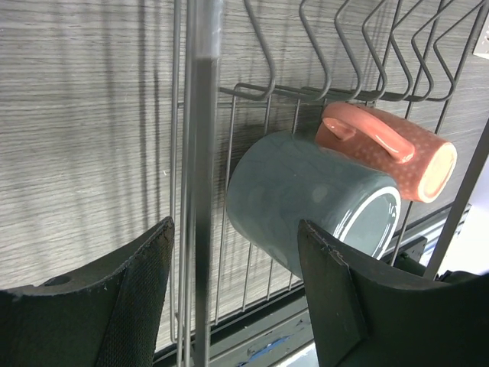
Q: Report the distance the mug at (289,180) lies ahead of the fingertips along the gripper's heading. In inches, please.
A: 1.4
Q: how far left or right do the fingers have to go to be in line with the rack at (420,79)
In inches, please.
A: right 8.5
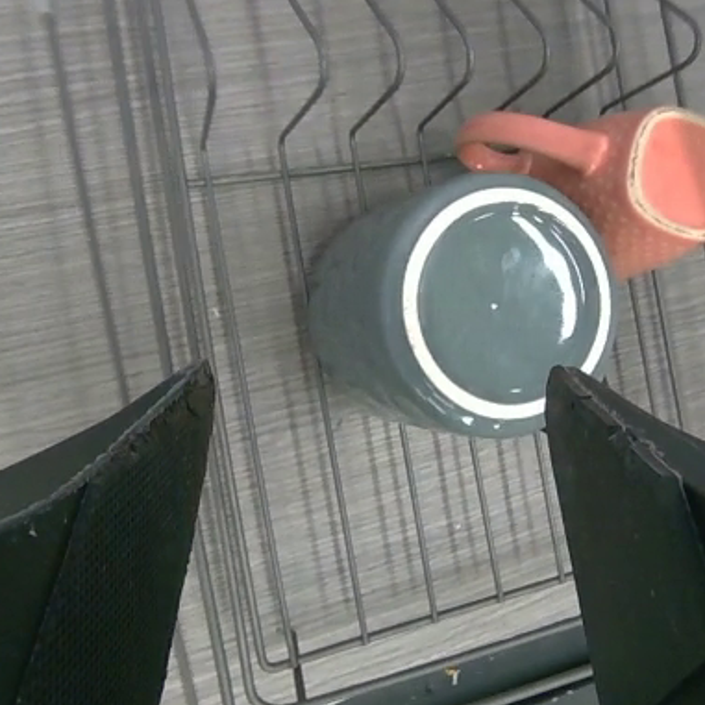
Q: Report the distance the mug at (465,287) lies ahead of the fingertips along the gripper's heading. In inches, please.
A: 2.4
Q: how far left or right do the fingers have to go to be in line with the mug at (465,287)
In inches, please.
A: right 0.9
